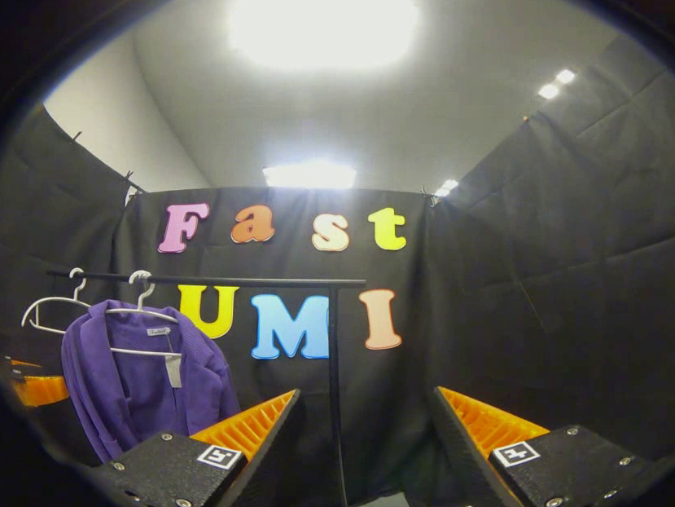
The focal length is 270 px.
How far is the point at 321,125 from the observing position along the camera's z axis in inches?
89.10

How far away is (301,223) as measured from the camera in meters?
1.32

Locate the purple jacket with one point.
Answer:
(144, 383)

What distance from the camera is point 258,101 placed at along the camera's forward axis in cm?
187.1

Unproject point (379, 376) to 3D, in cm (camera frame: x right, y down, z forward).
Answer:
(17.1, 59.8, 99.8)

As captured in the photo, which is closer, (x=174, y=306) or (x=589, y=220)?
(x=589, y=220)

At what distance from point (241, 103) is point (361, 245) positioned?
1894mm

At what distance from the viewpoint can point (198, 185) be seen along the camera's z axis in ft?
8.89

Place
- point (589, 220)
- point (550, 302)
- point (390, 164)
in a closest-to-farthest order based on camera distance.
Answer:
point (589, 220) → point (550, 302) → point (390, 164)

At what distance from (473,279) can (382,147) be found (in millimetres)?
2186

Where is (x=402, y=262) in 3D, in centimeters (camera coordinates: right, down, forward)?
(32.3, 5.1, 126.6)

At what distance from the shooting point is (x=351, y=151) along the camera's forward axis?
2661 mm

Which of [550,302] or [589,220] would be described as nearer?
[589,220]

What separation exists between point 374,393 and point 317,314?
0.47 meters

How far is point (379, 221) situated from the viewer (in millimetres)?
1372

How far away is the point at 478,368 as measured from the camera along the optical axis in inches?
27.90

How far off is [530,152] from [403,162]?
2.33 meters

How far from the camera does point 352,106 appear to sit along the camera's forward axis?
78.18 inches
